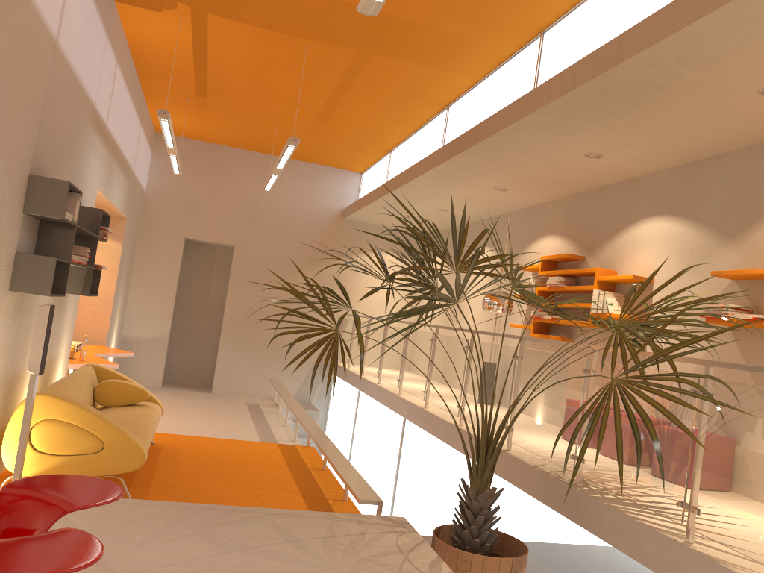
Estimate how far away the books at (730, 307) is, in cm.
487.0
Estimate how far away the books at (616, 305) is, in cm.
621.9
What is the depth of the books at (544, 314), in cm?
747.3
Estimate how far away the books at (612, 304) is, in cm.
628.8
